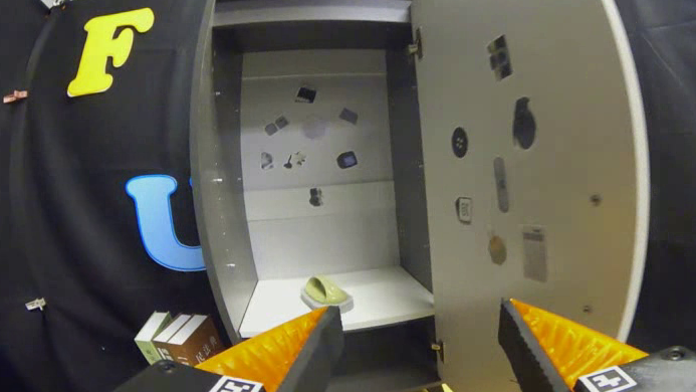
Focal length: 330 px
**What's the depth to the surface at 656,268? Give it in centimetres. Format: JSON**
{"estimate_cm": 63.4}

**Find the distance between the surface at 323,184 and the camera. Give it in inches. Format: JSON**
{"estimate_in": 29.6}

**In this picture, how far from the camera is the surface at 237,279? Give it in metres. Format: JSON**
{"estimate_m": 0.521}

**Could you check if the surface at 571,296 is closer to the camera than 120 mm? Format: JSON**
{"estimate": false}

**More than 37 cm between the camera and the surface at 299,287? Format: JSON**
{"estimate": true}

